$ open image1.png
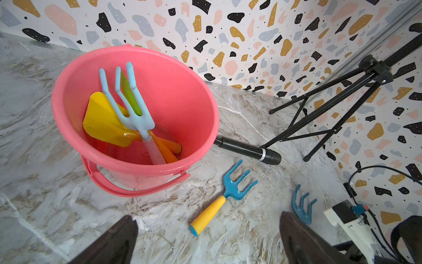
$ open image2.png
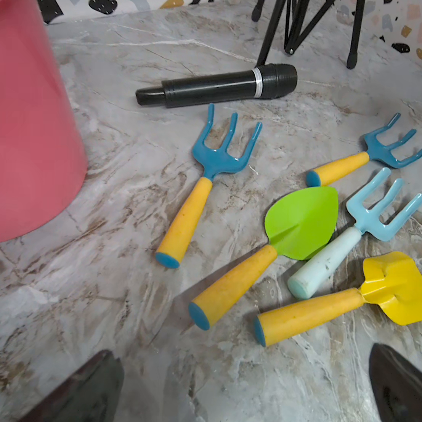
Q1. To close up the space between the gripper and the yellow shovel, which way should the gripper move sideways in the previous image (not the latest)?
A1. Left.

